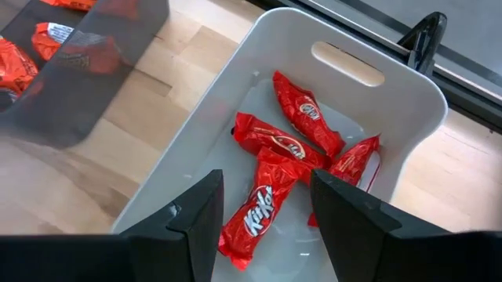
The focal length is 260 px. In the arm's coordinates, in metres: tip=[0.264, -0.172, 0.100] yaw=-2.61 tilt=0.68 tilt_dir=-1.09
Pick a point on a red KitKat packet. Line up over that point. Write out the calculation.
Red KitKat packet: at (279, 171)
Spot straight below the gripper: (258, 199)
Offset right in the picture ≈ 0.016 m
Offset up in the picture ≈ 0.022 m
Picture right, in the arm's axes = (cos(yaw), sin(yaw)) = (cos(-2.61), sin(-2.61)) = (-0.862, -0.507)
Picture up, in the arm's axes = (-sin(yaw), cos(yaw)) = (0.507, -0.862)
Move = offset right * picture right + offset up * picture up = 0.016 * (-0.862, -0.507) + 0.022 * (0.507, -0.862) = (-0.003, -0.027) m
Goal = tip + move = (0.264, -0.172) + (-0.003, -0.027) = (0.261, -0.199) m
Length of the move = sqrt((-0.003)^2 + (-0.027)^2) = 0.027 m
Lined up before the move (within 0.02 m)? 0.027 >= 0.02, so no
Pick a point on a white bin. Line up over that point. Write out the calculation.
White bin: at (396, 109)
Spot straight below the gripper: (258, 199)
Offset right in the picture ≈ 0.102 m
Offset up in the picture ≈ 0.064 m
Picture right, in the arm's axes = (cos(yaw), sin(yaw)) = (cos(-2.61), sin(-2.61)) = (-0.862, -0.507)
Picture up, in the arm's axes = (-sin(yaw), cos(yaw)) = (0.507, -0.862)
Move = offset right * picture right + offset up * picture up = 0.102 * (-0.862, -0.507) + 0.064 * (0.507, -0.862) = (-0.055, -0.107) m
Goal = tip + move = (0.264, -0.172) + (-0.055, -0.107) = (0.209, -0.279) m
Length of the move = sqrt((-0.055)^2 + (-0.107)^2) = 0.120 m
Lined up before the move (within 0.02 m)? 0.120 >= 0.02, so no
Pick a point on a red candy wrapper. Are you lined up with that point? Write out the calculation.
Red candy wrapper: at (296, 100)
Spot straight below the gripper: (258, 199)
Offset right in the picture ≈ 0.033 m
Offset up in the picture ≈ 0.082 m
Picture right, in the arm's axes = (cos(yaw), sin(yaw)) = (cos(-2.61), sin(-2.61)) = (-0.862, -0.507)
Picture up, in the arm's axes = (-sin(yaw), cos(yaw)) = (0.507, -0.862)
Move = offset right * picture right + offset up * picture up = 0.033 * (-0.862, -0.507) + 0.082 * (0.507, -0.862) = (0.013, -0.087) m
Goal = tip + move = (0.264, -0.172) + (0.013, -0.087) = (0.277, -0.259) m
Length of the move = sqrt(0.013^2 + (-0.087)^2) = 0.088 m
Lined up (within 0.02 m)? 0.088 >= 0.02, so no
